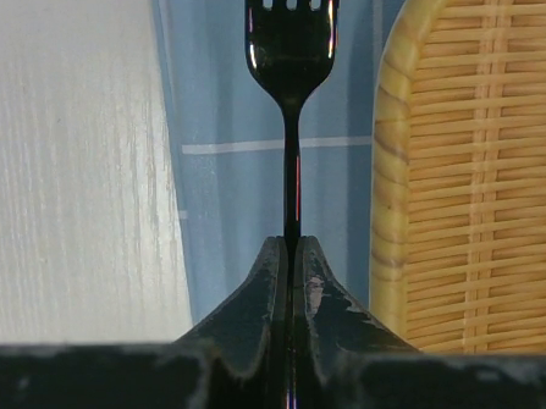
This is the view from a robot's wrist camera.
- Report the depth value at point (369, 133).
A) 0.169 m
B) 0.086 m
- A
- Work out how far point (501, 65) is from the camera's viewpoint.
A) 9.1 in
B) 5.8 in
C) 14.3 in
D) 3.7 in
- B
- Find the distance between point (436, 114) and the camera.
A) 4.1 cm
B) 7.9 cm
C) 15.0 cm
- C
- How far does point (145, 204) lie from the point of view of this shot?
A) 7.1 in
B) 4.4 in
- A
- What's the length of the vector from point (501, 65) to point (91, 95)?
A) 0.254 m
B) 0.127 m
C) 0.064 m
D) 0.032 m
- B
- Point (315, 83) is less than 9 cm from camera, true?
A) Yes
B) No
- B
